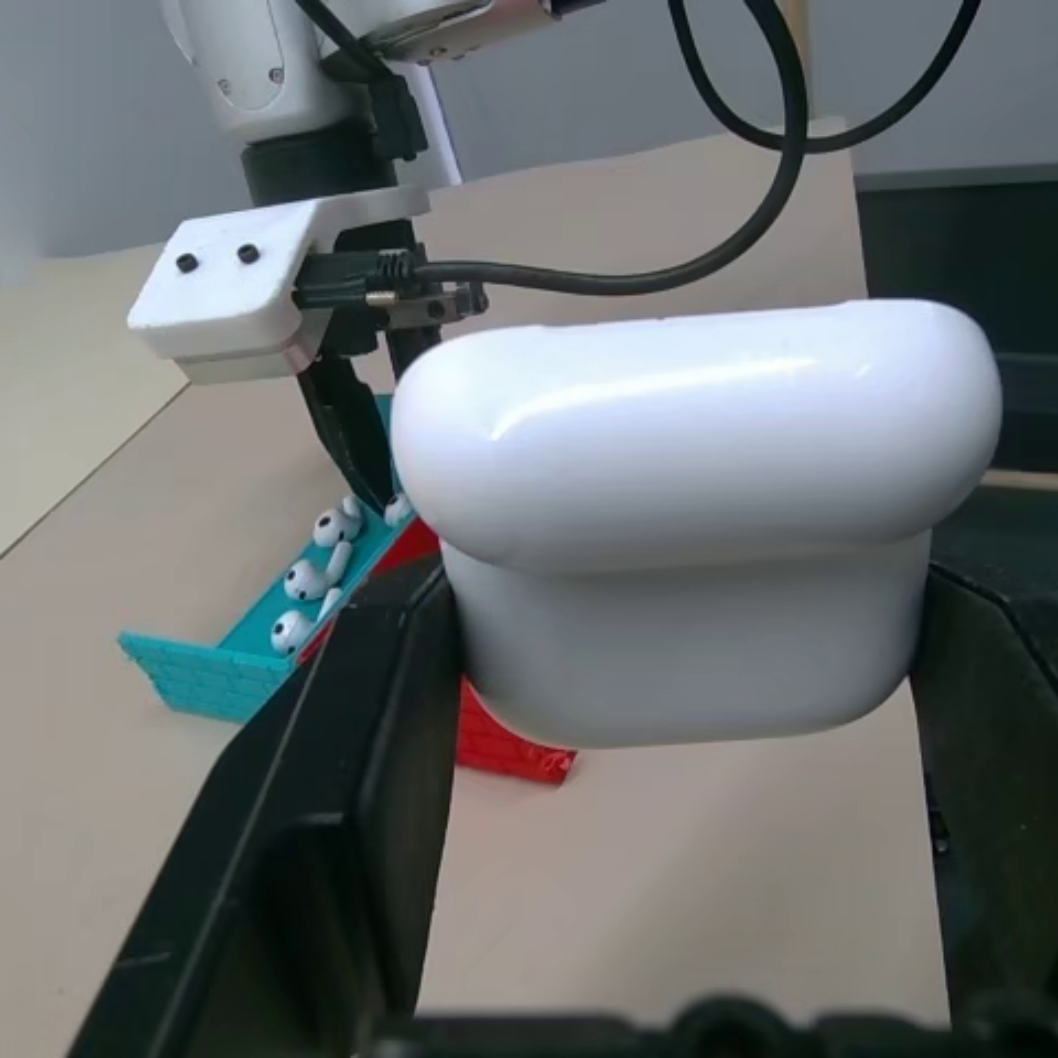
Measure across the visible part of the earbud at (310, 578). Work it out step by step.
Physical size ≈ 2.3 cm
Opposite edges: (284, 590), (347, 562)
Size in the image = √((347 - 284)² + (590 - 562)²) = 69 px
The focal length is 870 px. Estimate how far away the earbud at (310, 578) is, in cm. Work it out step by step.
Distance = focal length · physical size / size in the image = 870 · 2.3 / 69 = 29.0 cm
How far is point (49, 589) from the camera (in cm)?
34.6
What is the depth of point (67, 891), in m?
0.22
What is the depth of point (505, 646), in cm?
8.8
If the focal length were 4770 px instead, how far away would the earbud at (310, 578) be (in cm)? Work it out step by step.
Distance = focal length · physical size / size in the image = 4770 · 2.3 / 69 = 159.0 cm
